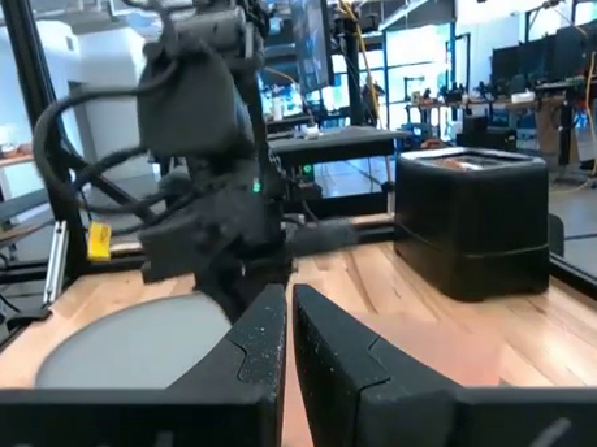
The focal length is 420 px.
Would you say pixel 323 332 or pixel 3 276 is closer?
pixel 323 332

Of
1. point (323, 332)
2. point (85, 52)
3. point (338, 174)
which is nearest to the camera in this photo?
point (323, 332)

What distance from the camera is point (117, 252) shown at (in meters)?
0.782

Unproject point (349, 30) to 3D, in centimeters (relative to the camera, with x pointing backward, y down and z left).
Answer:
(-154.4, -69.3, -17.8)

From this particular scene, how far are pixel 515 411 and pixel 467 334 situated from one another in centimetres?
47.7

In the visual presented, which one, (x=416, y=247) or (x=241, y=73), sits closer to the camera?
(x=241, y=73)

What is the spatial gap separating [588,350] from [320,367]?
18.05 inches

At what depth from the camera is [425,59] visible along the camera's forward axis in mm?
5088

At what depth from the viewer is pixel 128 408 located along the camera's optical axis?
3.3cm

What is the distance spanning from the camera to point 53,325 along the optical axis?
22.16 inches

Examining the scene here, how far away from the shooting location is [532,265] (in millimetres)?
542

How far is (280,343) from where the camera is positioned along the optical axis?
7.3 centimetres

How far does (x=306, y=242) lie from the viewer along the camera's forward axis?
280mm

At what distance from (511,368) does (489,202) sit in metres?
0.193

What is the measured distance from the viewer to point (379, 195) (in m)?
1.382

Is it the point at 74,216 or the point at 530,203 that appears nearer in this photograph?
the point at 530,203

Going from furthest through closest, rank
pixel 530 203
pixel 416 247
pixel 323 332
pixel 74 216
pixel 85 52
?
pixel 85 52 > pixel 74 216 > pixel 416 247 > pixel 530 203 > pixel 323 332

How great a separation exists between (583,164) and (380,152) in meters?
4.295

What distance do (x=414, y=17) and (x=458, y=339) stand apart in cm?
533.4

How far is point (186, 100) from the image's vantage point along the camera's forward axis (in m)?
0.247

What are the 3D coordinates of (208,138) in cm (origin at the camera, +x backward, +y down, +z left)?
(-24.6, -5.0, 5.3)

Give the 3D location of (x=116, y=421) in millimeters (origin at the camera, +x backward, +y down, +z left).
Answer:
(-32, 16, 15)

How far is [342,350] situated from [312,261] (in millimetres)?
643
